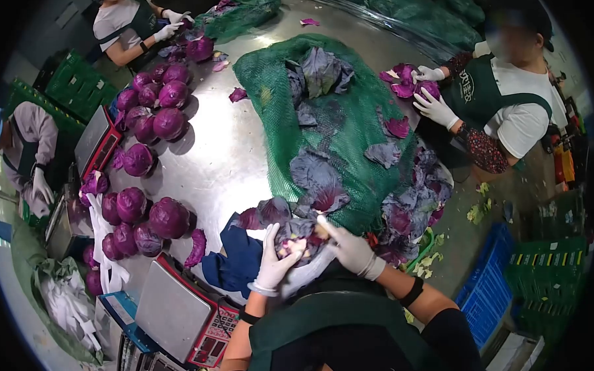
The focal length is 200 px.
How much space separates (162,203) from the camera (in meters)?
0.462

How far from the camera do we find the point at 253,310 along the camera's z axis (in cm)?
36.3

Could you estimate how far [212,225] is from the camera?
1.808ft

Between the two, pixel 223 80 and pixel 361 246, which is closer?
pixel 361 246

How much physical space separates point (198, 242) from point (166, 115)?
1.369 ft

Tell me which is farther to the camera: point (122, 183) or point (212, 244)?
point (122, 183)

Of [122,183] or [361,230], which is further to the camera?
[122,183]

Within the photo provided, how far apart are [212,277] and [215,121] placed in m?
0.500

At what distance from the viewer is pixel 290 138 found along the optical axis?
0.553 metres

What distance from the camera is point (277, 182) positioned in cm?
54.1

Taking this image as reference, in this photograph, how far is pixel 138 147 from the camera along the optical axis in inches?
19.86

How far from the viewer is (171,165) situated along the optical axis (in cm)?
59.4

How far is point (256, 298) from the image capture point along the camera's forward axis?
0.374 m

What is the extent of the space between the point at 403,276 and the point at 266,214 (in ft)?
1.237

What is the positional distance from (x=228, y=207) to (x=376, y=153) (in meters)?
0.465

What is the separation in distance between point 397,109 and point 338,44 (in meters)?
0.326

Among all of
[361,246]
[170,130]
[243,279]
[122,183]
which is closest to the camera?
[361,246]

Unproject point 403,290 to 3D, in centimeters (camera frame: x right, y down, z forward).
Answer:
(21.5, 21.0, 32.5)

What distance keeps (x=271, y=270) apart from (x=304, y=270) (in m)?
0.154

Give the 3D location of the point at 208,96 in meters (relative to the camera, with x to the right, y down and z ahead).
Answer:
(-0.329, -0.330, 0.647)

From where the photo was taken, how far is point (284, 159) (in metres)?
0.549

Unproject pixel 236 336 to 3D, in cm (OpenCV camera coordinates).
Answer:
(-12.3, 31.6, 32.2)

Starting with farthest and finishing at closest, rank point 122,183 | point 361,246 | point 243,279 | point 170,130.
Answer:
point 122,183, point 170,130, point 243,279, point 361,246
